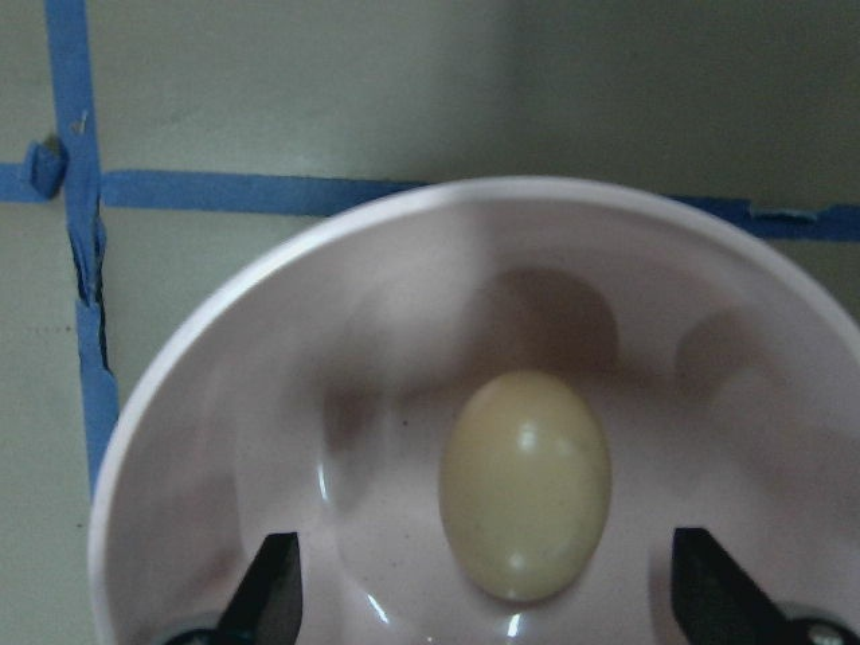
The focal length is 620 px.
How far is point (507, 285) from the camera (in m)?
0.15
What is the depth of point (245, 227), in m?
0.16
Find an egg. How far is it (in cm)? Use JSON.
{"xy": [524, 484], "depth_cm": 14.5}
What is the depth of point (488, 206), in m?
0.11
